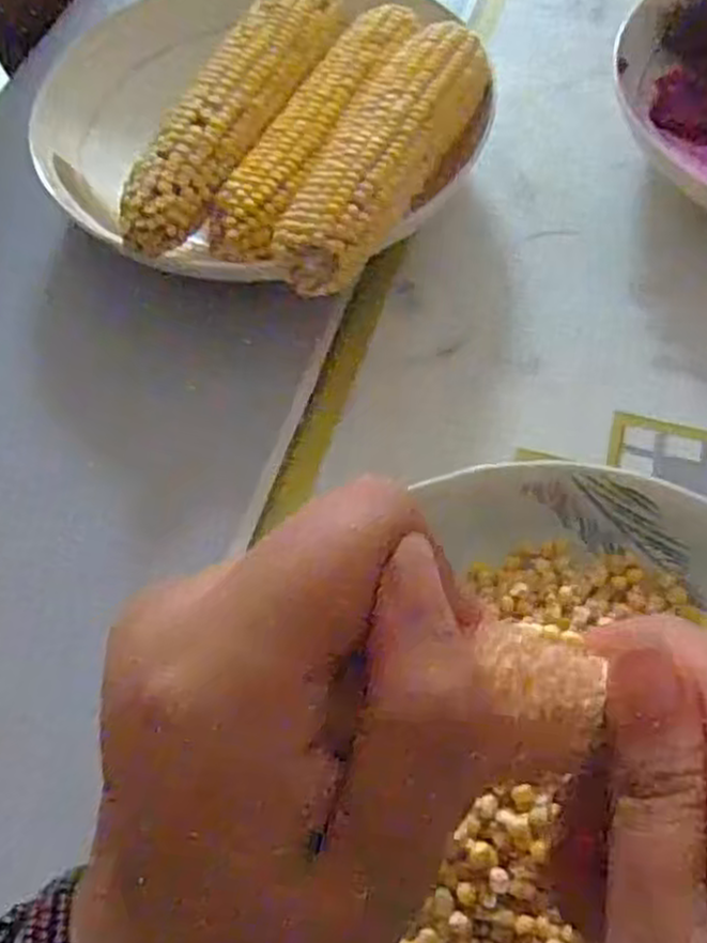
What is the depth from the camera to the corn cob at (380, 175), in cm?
33.1
